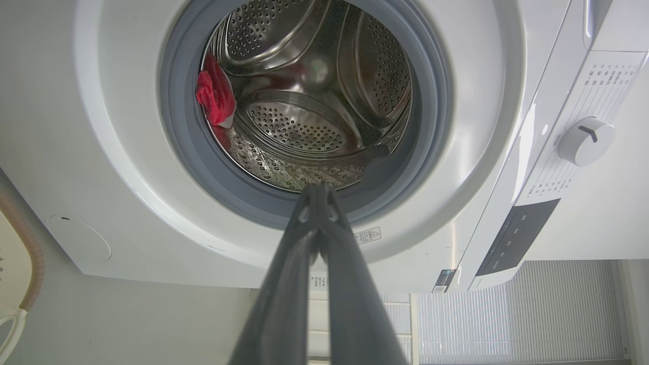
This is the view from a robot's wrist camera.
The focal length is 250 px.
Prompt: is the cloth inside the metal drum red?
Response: yes, it's red

Prompt: Relative to the spot at pixel [459, 147], how far back does the clothes near [215, 99] sit? Round it. Don't use digits.
Response: Seven centimetres

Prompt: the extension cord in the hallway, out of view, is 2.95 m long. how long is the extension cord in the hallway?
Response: 2.95 m

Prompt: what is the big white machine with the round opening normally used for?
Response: washing laundry

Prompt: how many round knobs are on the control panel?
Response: there is one round knob.

